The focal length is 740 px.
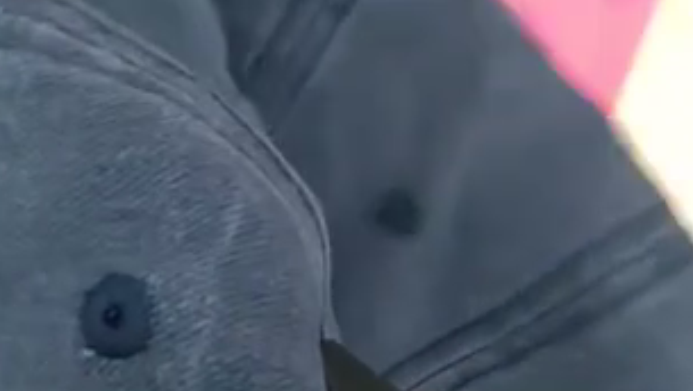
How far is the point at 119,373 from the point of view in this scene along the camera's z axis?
0.261ft

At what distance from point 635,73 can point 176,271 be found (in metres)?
0.274

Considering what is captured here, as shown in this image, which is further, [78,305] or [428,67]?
[428,67]

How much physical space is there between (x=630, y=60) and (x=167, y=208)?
0.269 m

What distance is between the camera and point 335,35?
19.1 cm

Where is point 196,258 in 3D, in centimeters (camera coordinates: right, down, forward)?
(-1.8, 0.7, 8.4)

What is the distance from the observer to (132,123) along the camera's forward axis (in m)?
0.091

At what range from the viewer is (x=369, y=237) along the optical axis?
0.185 meters

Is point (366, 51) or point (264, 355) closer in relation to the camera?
point (264, 355)

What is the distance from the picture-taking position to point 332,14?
19.0 centimetres

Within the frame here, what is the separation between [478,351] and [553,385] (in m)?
0.018

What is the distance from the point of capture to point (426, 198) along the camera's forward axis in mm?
188

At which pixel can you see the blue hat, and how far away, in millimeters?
(253, 221), 89 millimeters

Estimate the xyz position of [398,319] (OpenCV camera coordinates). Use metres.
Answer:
(0.012, 0.030, 0.179)

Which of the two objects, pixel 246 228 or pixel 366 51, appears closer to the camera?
pixel 246 228

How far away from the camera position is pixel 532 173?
18.8 centimetres

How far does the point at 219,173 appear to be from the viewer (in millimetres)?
90

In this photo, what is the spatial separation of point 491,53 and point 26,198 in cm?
13.9
